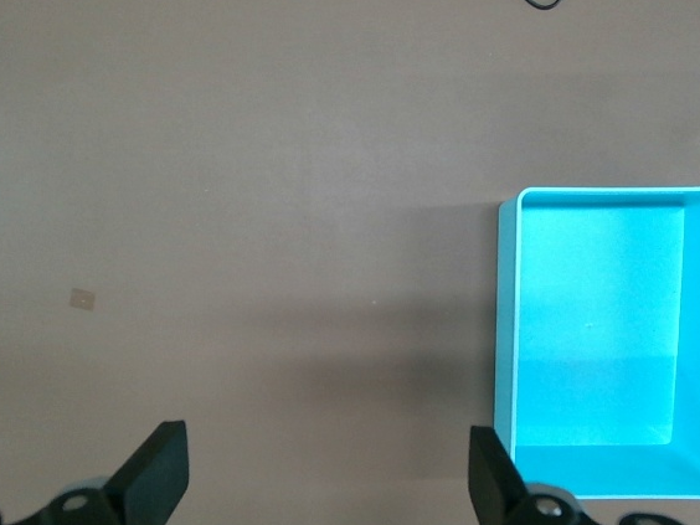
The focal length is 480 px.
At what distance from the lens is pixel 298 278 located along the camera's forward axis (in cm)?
57.8

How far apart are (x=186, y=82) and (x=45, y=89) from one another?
168 millimetres

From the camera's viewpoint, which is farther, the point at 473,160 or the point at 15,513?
the point at 15,513

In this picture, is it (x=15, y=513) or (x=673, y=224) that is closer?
(x=673, y=224)

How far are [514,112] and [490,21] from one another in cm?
10.7

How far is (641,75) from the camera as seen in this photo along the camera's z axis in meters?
0.54

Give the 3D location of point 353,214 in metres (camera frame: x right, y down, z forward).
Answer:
(0.004, -0.057, 0.570)

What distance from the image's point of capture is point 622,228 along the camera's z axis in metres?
0.56

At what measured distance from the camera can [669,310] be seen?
22.16 inches

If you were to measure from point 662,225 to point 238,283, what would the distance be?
0.51 m

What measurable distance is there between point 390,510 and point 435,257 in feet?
1.06

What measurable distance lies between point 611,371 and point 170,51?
25.55 inches

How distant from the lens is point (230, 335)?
1.927 ft

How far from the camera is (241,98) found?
0.56 meters

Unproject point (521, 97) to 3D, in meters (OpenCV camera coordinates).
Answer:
(0.200, -0.192, 0.551)

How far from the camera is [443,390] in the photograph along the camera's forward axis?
58.3 centimetres

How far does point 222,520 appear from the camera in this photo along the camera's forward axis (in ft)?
2.00

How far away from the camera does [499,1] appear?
54.3 centimetres

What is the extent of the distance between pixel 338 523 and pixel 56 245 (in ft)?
1.60

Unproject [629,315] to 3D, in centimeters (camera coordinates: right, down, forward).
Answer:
(33.8, 6.5, 56.5)
